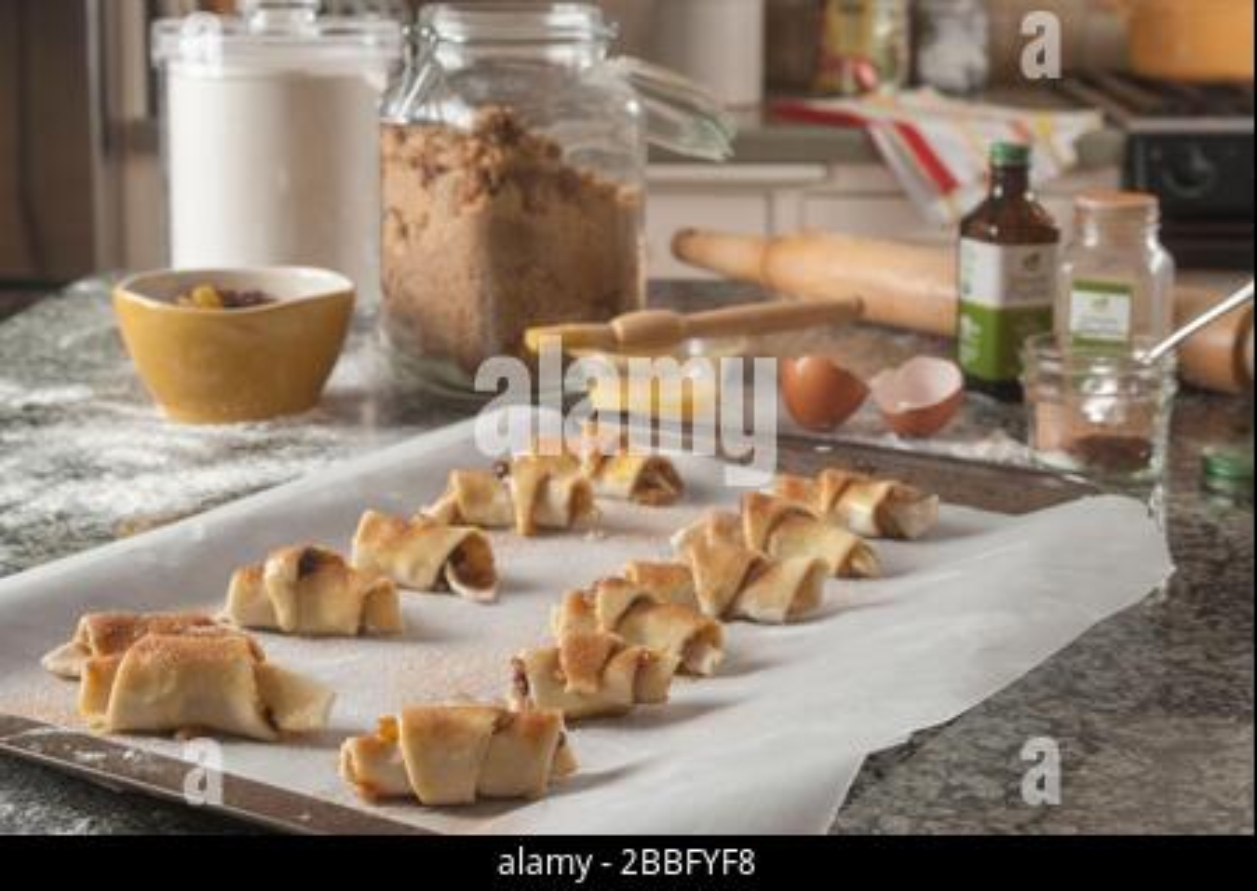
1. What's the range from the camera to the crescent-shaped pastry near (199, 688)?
about 4.2 ft
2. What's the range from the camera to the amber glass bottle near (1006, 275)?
about 5.7 ft
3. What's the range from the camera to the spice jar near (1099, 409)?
about 5.4 ft
